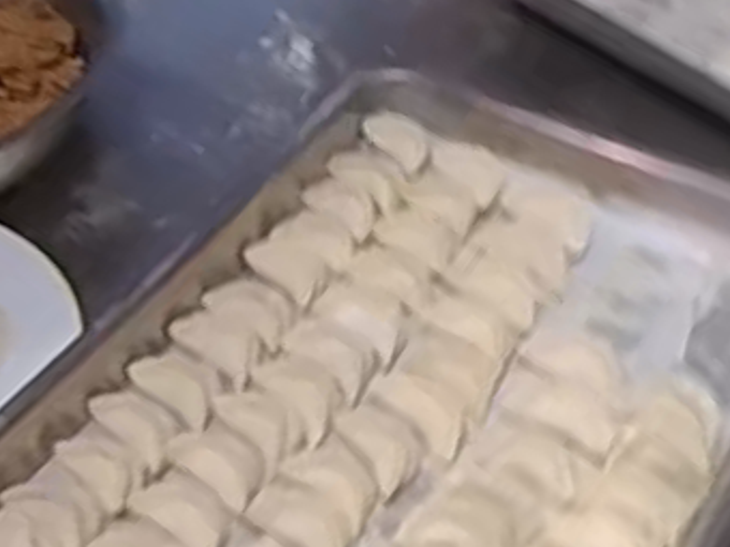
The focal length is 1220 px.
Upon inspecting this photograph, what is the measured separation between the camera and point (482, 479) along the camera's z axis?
0.646 m

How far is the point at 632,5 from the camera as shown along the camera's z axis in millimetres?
979

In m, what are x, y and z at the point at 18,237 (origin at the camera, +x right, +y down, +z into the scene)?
(-0.234, -0.025, 0.811)

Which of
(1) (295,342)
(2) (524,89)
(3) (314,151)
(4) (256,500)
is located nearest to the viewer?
(4) (256,500)

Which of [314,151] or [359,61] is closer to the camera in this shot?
[314,151]

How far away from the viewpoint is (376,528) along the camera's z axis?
0.634 meters

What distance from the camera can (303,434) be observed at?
661 millimetres

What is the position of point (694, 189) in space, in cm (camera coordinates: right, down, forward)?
(21.1, -5.4, 79.1)

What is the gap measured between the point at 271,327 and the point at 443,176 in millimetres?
171

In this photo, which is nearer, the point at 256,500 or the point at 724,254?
the point at 256,500

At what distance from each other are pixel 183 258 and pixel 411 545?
22.8 cm

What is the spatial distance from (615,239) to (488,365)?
0.439 feet

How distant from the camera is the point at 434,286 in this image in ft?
2.411

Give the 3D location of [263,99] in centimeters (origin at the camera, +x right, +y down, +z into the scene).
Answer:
(-7.7, -13.1, 91.2)

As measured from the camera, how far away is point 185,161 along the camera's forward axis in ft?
2.864

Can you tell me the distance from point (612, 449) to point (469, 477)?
0.076m

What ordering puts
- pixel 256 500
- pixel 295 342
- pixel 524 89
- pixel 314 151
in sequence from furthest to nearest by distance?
pixel 524 89
pixel 314 151
pixel 295 342
pixel 256 500

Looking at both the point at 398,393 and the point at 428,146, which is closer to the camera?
the point at 398,393

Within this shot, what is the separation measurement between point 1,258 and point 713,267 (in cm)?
47.0

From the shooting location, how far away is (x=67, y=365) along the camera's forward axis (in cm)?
67.4

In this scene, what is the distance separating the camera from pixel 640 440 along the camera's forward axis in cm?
64.8

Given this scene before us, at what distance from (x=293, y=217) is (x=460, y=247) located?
110 mm

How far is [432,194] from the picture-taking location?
79.8cm
